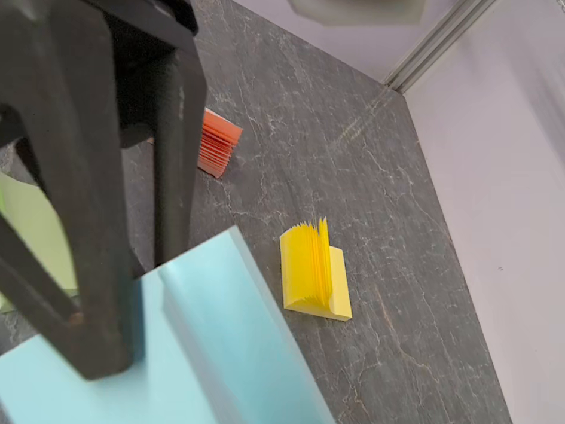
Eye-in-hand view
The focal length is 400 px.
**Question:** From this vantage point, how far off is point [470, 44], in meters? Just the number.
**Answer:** 0.724

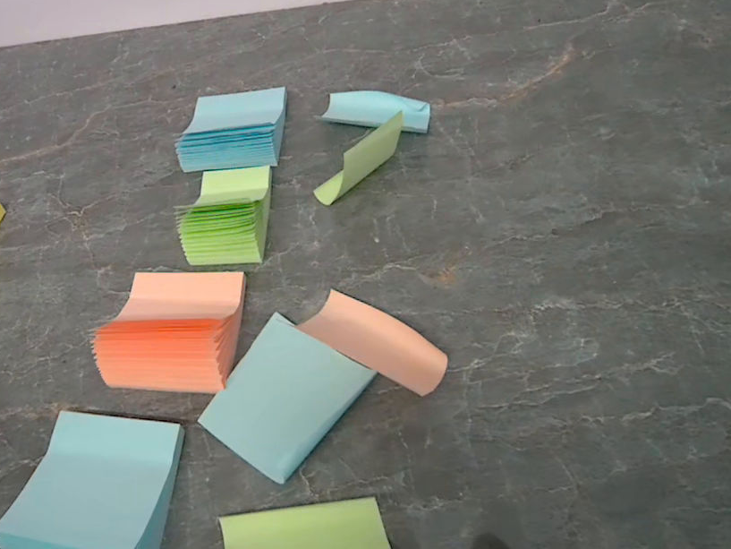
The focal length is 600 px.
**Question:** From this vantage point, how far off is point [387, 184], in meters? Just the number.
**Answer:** 0.432

